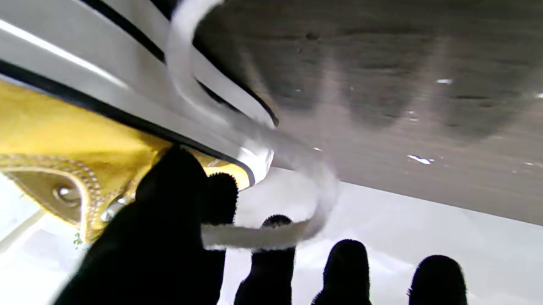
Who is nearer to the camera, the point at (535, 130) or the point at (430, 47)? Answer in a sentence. Between the point at (535, 130) and the point at (430, 47), the lens is nearest to the point at (430, 47).
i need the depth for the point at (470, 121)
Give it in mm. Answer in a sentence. The point at (470, 121) has a depth from the camera of 124 mm.
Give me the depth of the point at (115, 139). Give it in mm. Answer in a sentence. From the viewpoint of this photo, the point at (115, 139) is 88 mm away.
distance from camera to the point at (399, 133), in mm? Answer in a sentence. The camera is separated from the point at (399, 133) by 166 mm.
